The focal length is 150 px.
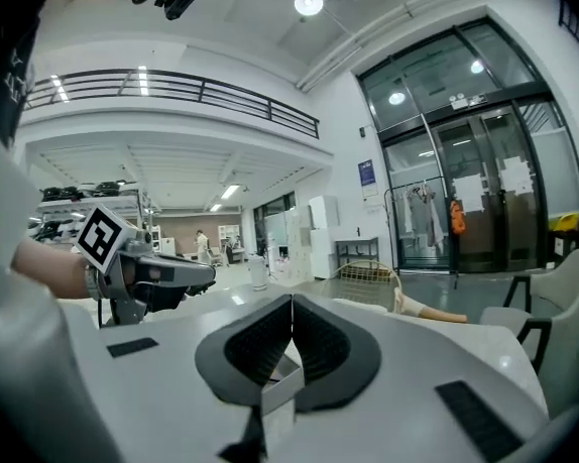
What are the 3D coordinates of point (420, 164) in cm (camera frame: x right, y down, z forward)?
(223.2, -111.2, 197.2)

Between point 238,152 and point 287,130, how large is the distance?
3.058 feet

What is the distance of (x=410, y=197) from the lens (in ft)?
6.131

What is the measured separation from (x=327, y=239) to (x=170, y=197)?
469.3cm

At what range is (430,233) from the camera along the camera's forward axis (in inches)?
62.50

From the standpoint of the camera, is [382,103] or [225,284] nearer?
[382,103]

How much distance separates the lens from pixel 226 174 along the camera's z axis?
3.139m

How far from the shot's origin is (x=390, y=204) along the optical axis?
235.6 cm

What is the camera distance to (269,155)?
2.391 meters

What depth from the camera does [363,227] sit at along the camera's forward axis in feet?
8.779

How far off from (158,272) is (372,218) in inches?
113.78

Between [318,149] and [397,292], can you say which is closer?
[397,292]

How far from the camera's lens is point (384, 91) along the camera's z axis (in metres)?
2.097

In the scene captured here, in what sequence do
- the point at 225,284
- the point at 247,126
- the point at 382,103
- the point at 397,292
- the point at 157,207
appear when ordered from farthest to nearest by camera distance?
the point at 157,207
the point at 225,284
the point at 382,103
the point at 247,126
the point at 397,292

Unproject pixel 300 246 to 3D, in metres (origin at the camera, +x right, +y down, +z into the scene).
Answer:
(0.243, 0.350, 3.511)

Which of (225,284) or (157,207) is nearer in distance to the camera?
(225,284)

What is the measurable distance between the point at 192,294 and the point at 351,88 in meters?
5.229

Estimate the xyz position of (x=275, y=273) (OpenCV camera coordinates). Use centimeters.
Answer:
(-40.1, 124.5, 441.6)

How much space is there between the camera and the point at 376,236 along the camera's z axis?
2.436 metres

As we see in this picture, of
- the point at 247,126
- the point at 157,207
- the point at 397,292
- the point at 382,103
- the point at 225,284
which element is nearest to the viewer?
the point at 397,292

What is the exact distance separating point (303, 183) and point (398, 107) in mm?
2793

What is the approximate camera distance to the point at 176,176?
2904 millimetres

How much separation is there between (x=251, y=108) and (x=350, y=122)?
77.41 inches
